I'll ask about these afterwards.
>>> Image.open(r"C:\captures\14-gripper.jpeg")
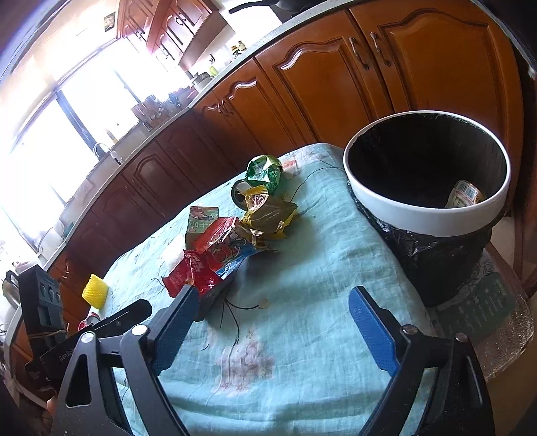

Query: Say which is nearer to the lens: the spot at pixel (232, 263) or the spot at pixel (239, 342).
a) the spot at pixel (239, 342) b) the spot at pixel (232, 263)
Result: a)
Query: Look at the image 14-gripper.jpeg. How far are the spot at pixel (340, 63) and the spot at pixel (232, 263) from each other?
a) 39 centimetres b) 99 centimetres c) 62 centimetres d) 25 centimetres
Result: c)
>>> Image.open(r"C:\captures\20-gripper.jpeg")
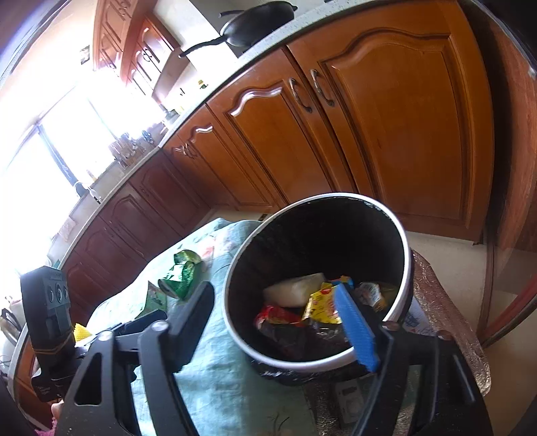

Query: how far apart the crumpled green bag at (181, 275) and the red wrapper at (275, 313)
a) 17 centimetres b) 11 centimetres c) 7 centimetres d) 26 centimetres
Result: a)
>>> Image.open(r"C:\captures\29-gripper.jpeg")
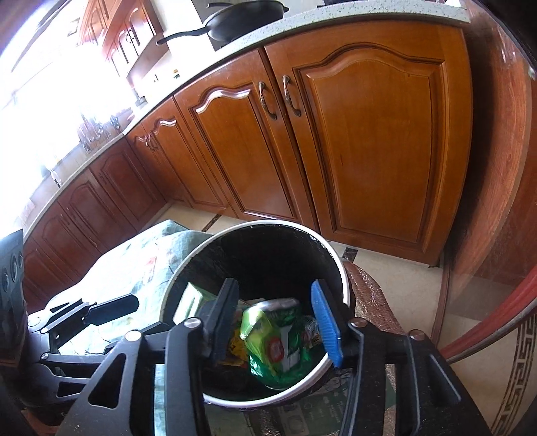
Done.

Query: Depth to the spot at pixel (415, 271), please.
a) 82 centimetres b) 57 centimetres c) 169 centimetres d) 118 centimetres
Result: b)
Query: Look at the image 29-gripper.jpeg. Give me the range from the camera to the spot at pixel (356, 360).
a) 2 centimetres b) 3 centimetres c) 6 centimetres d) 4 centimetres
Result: c)
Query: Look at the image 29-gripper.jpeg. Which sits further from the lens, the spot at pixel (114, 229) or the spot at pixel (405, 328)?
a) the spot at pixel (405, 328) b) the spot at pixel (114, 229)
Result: b)
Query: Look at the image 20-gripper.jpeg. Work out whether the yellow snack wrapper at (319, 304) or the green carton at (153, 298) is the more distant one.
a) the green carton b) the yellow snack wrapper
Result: a)
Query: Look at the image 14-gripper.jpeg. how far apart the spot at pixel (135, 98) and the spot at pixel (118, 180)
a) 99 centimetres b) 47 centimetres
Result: a)
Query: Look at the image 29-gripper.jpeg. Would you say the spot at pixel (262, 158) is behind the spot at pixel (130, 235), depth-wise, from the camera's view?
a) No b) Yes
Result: a)
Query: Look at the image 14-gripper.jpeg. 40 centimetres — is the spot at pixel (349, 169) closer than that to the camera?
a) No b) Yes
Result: b)
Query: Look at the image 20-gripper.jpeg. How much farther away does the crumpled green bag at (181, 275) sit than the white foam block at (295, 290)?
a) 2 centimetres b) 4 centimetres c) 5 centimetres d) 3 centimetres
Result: c)
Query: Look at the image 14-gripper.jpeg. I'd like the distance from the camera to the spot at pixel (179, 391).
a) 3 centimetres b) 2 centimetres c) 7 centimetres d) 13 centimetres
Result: d)
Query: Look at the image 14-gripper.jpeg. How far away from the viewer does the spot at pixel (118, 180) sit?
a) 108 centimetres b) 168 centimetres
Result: a)
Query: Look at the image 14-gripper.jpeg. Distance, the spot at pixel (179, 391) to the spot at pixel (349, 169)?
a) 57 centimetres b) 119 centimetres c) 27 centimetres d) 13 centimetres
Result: c)
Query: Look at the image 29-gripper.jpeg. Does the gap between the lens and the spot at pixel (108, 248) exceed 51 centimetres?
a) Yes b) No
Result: a)
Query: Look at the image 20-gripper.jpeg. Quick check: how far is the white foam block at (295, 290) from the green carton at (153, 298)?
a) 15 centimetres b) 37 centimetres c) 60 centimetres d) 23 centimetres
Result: d)
